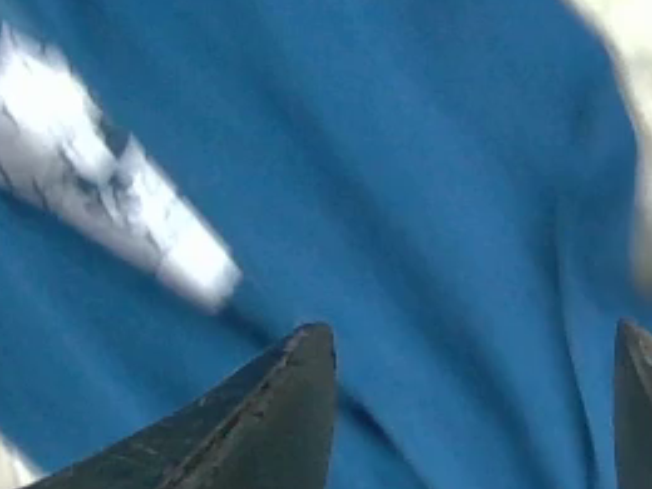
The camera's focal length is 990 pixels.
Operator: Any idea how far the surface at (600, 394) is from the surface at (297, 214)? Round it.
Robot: My estimate is 10cm.
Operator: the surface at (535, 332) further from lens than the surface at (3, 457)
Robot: nope
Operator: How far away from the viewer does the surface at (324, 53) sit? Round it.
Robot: Looks like 25cm.
